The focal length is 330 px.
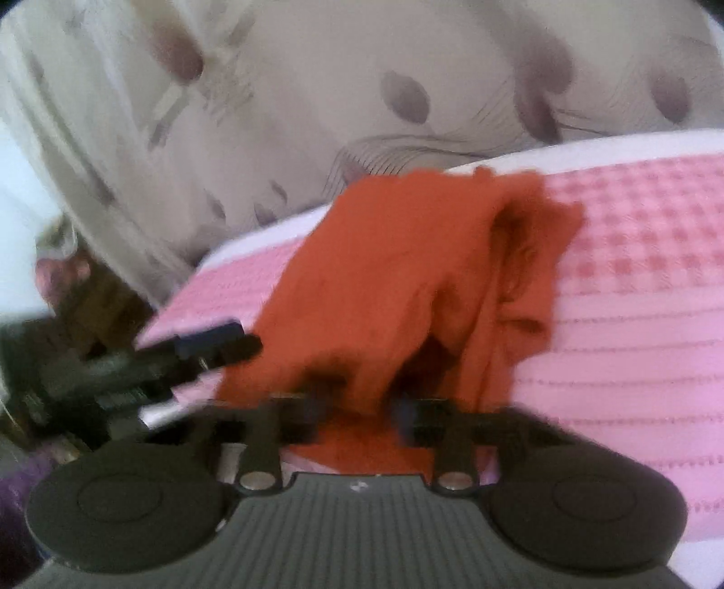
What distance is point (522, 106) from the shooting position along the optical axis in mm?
296

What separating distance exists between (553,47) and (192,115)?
0.58 m

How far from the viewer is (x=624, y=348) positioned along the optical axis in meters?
0.12

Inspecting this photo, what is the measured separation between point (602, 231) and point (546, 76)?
7.49 inches

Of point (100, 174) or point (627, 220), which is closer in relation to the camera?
point (627, 220)

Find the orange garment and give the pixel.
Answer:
(407,281)

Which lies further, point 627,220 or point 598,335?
point 627,220

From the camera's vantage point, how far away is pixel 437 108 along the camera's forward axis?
1.142 ft

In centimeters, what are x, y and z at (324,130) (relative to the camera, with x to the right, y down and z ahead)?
(-4.5, -24.5, 43.5)

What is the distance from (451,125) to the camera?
0.36 metres

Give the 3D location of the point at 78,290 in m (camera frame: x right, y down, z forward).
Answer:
(-1.001, -0.043, 0.907)

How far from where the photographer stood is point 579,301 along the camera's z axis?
0.526 feet

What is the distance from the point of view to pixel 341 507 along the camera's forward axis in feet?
0.15

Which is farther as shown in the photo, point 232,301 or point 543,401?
point 232,301

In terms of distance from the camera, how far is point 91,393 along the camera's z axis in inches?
5.47

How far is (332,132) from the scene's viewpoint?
0.43 metres

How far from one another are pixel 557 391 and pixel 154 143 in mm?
803

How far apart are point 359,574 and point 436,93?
422 millimetres
